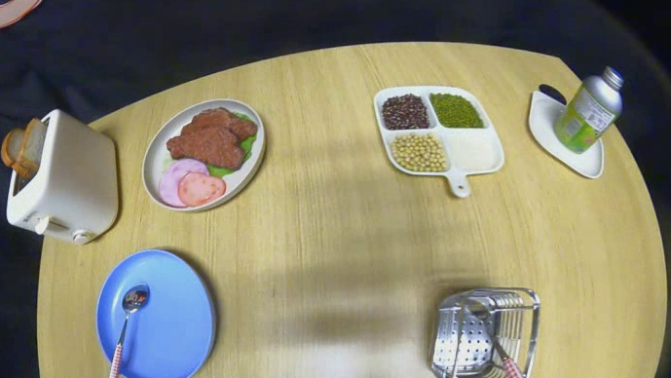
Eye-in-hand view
Is the separation between the spoon at (x=135, y=298) and the camera under 80 centimetres? Reply YES or NO.
YES.
Estimate the distance from the camera to the blue plate at (x=170, y=320). No need to be exact. Write numbers in words.
Thirty-three centimetres.
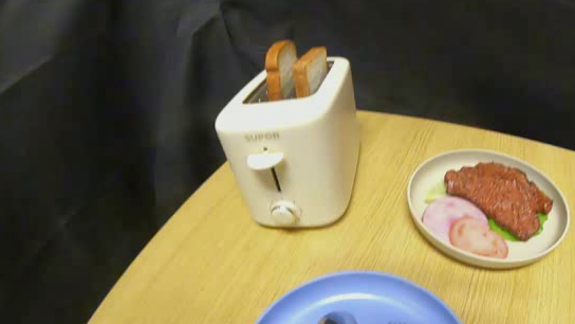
Is the separation between point (x=90, y=201) and the camera under 30 centimetres? Reply YES or NO.
NO.
Estimate the distance from the camera to point (x=207, y=285). No need to be exact. Write numbers in words.
Thirty-seven centimetres.
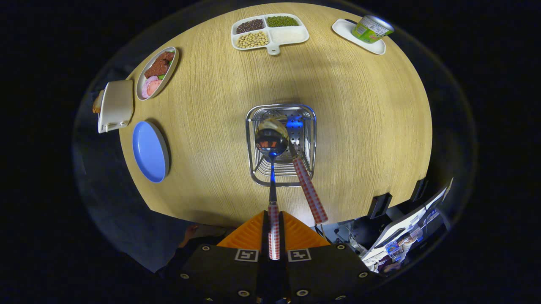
Is the separation between point (x=267, y=95) and the camera under 40 centimetres? Reply YES or NO.
YES.
Estimate the distance from the camera to the round wooden table at (x=359, y=126). No need to be exact. Write numbers in words.
Twenty-two centimetres.
